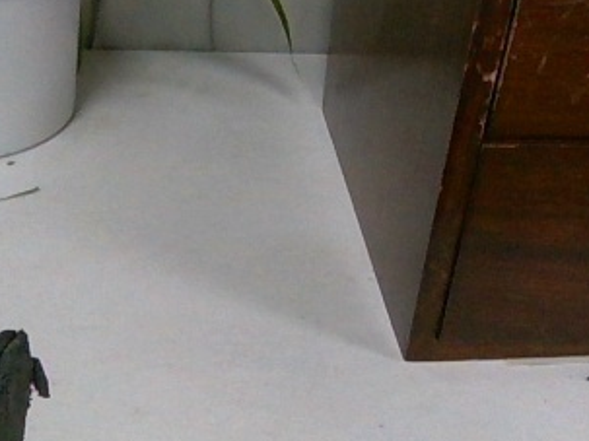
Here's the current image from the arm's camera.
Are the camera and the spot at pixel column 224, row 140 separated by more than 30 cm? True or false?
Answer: True
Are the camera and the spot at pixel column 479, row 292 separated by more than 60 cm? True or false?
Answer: False
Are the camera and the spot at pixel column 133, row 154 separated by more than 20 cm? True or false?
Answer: True
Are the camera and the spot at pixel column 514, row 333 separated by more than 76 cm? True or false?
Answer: False
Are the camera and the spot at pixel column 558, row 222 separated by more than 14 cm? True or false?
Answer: True
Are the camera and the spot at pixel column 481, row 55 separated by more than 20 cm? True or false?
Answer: True
